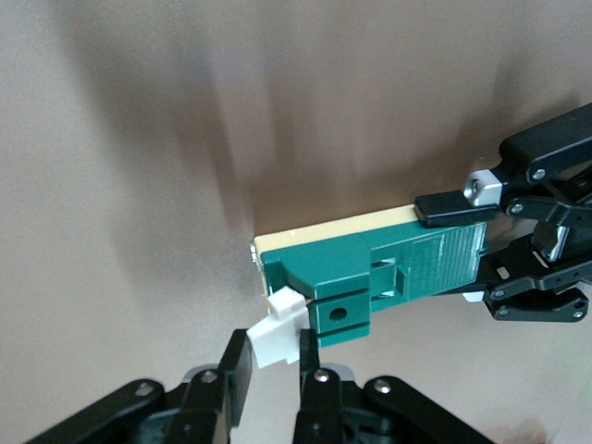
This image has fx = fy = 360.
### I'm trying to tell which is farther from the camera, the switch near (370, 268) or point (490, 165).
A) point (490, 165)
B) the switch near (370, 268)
A)

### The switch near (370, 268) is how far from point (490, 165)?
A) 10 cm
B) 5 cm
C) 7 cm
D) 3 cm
A)

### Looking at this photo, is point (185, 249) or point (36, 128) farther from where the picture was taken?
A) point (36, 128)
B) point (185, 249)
B)

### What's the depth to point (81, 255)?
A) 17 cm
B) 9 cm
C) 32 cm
A)

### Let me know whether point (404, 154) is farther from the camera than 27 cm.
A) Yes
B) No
B)

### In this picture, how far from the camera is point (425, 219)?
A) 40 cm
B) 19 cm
B)

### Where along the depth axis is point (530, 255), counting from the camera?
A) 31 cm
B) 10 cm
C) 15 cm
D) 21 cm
D)

